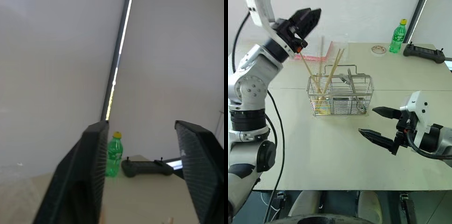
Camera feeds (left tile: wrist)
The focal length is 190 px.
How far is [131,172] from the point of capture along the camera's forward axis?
0.740 m

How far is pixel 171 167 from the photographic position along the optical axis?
2.774 feet

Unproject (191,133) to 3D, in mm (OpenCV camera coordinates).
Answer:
(34, 9, 77)

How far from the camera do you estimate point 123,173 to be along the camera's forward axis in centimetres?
77.3

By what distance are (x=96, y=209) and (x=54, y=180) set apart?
2.0cm

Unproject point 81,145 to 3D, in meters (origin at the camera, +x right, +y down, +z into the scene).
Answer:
(-0.012, 0.013, 0.073)

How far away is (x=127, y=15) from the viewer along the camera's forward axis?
836 mm

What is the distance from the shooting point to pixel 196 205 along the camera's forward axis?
0.234 ft

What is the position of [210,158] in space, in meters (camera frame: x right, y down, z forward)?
(0.035, 0.017, 0.063)

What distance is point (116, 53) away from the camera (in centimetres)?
85.2

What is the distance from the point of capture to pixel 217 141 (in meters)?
0.069

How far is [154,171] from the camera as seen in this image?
0.821 meters

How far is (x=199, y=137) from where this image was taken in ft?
0.236
